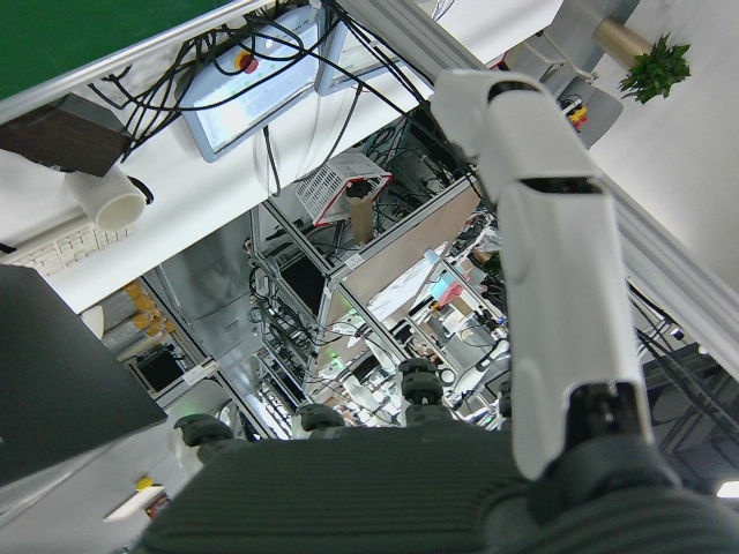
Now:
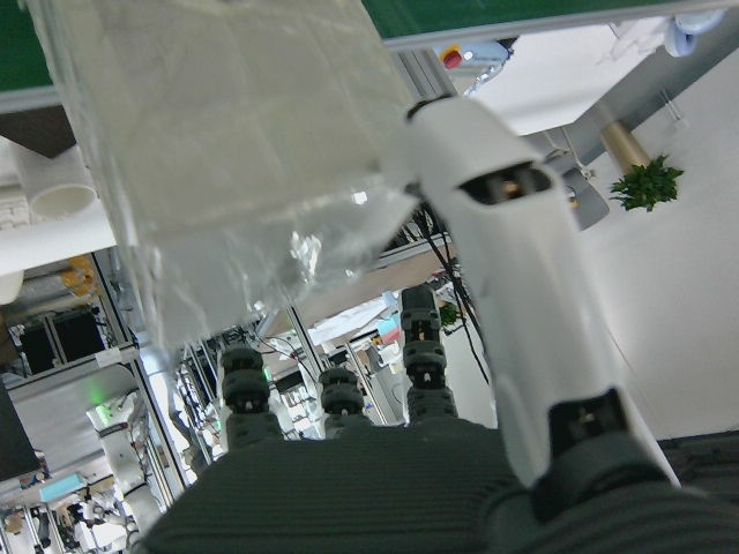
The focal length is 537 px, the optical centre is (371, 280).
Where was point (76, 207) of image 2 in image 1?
[133, 215]
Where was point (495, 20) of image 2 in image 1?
out of view
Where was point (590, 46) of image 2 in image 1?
out of view
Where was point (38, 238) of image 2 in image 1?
[108, 263]
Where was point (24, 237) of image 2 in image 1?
[97, 264]
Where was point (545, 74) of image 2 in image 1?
out of view
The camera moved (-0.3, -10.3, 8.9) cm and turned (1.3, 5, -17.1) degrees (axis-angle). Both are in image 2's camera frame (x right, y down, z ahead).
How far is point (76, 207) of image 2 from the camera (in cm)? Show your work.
In image 1: (133, 215)
Lens distortion: small
Without the rotation = (133, 215) rotated by (-1.3, -5, 17.1) degrees = (106, 148)
Parallax in y = 148 − 207 = -59 px
Pixels from centre = 148 − 280 = -132 px
Depth = (focal length × move down − pixels from centre × move ahead) / parallax = (537 × (-10.3) − (-132) × 8.9) / (-59) = (-5531.1 − (-1174.8)) / (-59) = -4356.3 / (-59) = 73.8 cm
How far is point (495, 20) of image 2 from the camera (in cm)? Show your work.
In image 1: out of view, so can't triangulate
Depth by eye ≈ 40.2 cm
